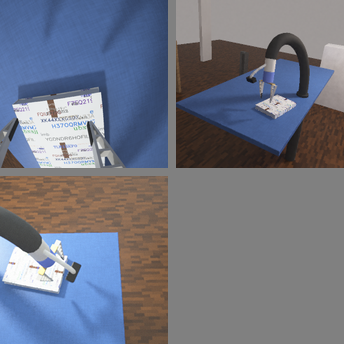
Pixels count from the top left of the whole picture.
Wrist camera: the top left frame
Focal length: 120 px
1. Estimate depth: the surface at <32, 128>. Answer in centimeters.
20 cm
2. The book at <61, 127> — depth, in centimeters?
20 cm
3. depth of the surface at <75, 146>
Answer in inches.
9 in
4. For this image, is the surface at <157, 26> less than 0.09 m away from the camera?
no
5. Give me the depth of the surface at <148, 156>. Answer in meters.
0.27 m
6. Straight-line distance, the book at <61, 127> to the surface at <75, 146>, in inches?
2 in
